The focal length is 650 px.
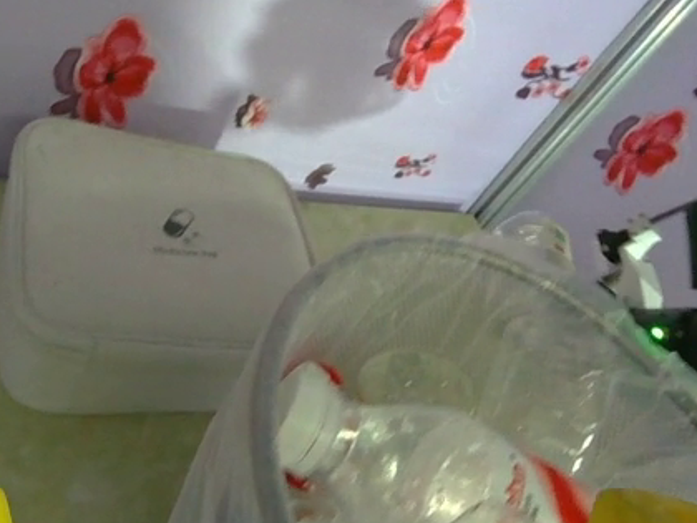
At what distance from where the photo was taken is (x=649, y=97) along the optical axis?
2.740ft

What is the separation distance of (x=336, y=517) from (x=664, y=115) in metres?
0.761

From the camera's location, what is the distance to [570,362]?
1.214 feet

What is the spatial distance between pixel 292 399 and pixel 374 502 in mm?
45

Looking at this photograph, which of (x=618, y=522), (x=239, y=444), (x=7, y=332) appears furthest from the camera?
(x=7, y=332)

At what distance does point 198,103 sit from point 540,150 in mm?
502

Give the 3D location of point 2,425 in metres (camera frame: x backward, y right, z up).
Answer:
(-0.434, -0.243, -0.115)

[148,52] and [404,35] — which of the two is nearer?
[148,52]

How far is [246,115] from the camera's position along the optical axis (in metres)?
0.679

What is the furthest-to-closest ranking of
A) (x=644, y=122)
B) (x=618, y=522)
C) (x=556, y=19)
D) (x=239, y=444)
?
(x=644, y=122) > (x=556, y=19) > (x=239, y=444) > (x=618, y=522)

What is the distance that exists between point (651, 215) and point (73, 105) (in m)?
0.678

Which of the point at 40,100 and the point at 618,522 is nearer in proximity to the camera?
the point at 618,522

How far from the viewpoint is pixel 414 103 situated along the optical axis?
0.776 meters

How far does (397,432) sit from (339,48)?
50.7 cm

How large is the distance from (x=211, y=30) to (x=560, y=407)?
1.431 feet

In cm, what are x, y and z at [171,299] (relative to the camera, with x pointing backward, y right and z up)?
(-46.9, -13.0, -2.8)

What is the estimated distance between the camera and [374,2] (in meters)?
0.641

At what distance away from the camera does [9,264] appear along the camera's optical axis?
1.385 ft

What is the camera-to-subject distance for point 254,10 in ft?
1.936

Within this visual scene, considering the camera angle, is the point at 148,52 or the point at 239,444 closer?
the point at 239,444

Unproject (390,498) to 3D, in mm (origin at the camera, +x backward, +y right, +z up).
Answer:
(-223, 14, -81)

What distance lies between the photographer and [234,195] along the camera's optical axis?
22.95 inches

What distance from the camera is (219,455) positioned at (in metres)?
0.228
